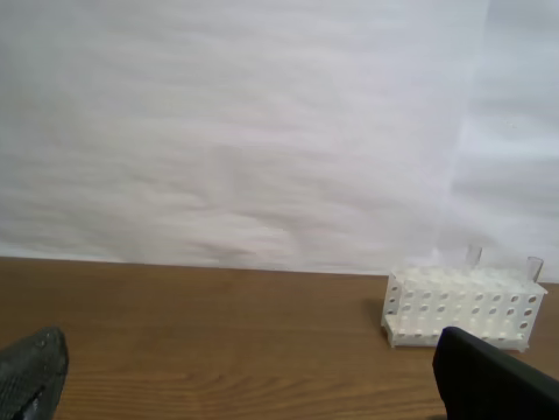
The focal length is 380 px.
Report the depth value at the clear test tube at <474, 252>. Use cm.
65.3 cm.

